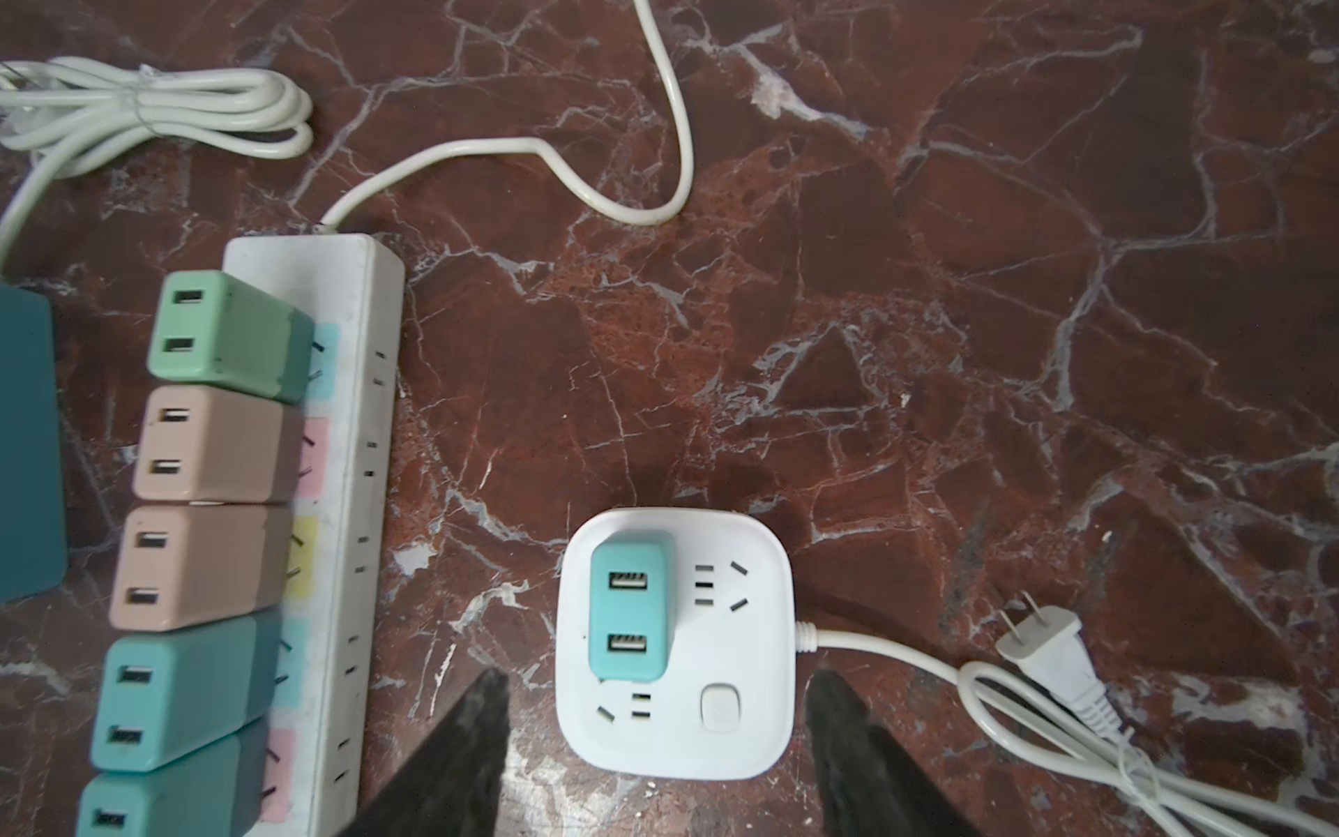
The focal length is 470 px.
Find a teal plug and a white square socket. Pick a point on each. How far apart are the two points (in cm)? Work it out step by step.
Teal plug: pixel (630, 612), depth ≈ 15.2 cm
White square socket: pixel (724, 725), depth ≈ 18.8 cm
Gap in the image plane ≈ 6.6 cm
Depth gap = 18.8 - 15.2 = 3.6 cm
Total distance = √(gap in the image plane² + depth gap²) = √(6.6² + 3.6²) = 7.5 cm
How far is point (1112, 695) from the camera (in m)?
0.206
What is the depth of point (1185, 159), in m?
0.232
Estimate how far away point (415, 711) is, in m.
0.227
